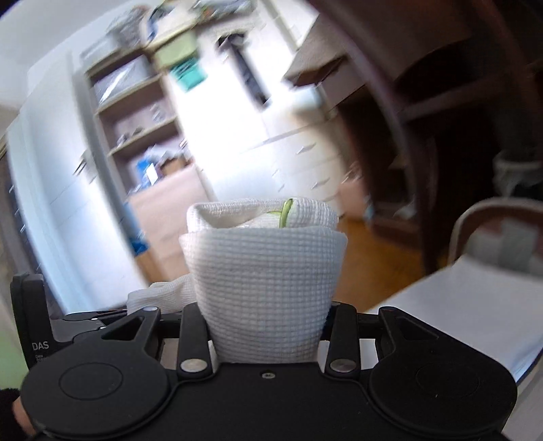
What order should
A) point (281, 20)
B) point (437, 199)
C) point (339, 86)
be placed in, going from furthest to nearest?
point (281, 20), point (339, 86), point (437, 199)

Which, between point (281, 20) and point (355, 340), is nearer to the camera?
point (355, 340)

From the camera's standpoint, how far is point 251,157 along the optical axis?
51.23 inches

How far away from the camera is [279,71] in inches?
48.29

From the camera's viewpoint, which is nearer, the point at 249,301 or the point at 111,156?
the point at 249,301

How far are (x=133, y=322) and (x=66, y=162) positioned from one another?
67.51 inches

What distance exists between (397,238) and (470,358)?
0.871 m

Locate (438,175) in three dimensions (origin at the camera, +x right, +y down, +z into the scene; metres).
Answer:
(0.499, -0.178, 0.607)

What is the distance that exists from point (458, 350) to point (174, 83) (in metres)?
1.578

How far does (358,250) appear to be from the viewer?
3.104ft

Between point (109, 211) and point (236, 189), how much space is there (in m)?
0.771

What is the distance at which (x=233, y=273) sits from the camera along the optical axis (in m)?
0.079

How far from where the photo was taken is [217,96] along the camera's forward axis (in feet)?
4.043

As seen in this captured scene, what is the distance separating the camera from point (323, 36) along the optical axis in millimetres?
572

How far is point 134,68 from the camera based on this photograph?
3.641 feet

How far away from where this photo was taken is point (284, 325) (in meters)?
0.082

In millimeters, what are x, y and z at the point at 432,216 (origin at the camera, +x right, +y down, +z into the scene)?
(439, -54, 575)

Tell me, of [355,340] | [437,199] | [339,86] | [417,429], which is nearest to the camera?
[417,429]

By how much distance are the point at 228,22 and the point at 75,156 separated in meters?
1.232

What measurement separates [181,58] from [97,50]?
0.625 meters

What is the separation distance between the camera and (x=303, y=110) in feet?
4.229

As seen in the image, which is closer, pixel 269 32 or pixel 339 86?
pixel 339 86

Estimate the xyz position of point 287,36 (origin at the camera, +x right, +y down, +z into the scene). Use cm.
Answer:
(11.4, -119.6, 116.3)
